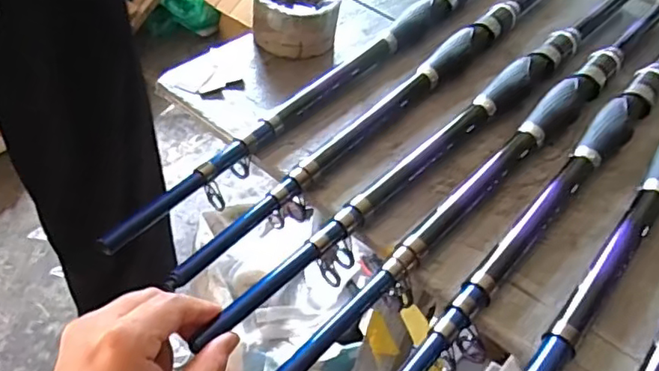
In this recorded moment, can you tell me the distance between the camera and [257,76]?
0.526 meters

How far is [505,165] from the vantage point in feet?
1.523

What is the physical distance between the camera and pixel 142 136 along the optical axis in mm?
861

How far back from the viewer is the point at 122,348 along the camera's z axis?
0.273 metres

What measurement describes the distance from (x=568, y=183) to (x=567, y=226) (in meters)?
0.039

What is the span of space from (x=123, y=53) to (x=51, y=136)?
143 millimetres

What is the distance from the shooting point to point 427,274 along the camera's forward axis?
39.4 centimetres

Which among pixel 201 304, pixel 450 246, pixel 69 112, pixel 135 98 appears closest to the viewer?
pixel 201 304

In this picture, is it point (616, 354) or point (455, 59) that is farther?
point (455, 59)

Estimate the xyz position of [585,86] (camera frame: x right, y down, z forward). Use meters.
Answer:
(0.230, -0.090, 0.541)

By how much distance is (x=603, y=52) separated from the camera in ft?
1.917

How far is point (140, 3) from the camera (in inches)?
71.36

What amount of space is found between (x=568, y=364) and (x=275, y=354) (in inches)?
18.83

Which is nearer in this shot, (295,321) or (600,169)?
(600,169)

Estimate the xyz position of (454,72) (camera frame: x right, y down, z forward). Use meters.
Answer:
(0.116, -0.106, 0.552)

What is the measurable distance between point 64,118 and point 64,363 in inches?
19.74

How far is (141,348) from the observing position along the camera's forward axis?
0.279 m

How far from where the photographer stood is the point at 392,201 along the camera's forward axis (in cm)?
43.0

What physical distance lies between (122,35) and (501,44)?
436 millimetres

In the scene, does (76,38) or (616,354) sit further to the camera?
(76,38)

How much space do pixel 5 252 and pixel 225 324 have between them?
118.6 cm

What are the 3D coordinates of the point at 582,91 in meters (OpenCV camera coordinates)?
(0.225, -0.085, 0.537)

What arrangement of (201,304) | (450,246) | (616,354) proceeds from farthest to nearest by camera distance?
(450,246)
(616,354)
(201,304)
